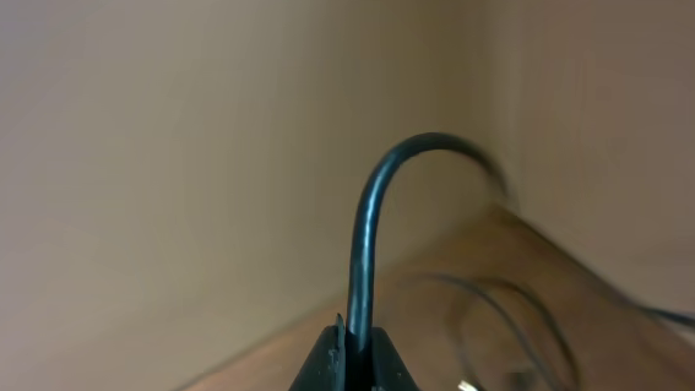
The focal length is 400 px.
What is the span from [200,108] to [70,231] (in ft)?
0.628

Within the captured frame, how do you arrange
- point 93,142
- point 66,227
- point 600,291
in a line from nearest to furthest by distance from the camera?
point 93,142 → point 66,227 → point 600,291

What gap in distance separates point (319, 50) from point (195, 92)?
0.460ft

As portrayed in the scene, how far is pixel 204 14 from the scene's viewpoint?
0.388 m

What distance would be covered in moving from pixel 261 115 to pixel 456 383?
41.8cm

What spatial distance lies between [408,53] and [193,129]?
0.874ft

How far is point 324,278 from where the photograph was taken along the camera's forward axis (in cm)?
61.8

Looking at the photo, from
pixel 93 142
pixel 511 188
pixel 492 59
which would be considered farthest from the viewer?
pixel 511 188

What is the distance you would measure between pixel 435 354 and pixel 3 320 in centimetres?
52.3

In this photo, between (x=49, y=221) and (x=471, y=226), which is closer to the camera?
(x=49, y=221)

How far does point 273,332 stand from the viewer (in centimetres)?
63.3

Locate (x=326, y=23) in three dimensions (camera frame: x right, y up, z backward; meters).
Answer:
(-0.022, 0.186, -0.433)

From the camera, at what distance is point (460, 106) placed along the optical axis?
551 mm

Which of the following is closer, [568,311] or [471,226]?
[568,311]

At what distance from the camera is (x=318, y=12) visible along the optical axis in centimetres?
42.5

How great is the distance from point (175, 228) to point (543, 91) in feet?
1.586

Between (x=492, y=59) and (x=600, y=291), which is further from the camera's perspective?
(x=600, y=291)

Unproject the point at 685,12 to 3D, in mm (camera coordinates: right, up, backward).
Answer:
(279, 151, -321)

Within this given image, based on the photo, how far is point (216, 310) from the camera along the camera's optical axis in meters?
0.563

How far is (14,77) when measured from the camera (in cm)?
35.2

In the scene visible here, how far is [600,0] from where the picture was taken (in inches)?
14.81

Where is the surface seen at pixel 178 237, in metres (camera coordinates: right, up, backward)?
(-0.203, -0.050, -0.482)

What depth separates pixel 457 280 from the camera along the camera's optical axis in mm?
632
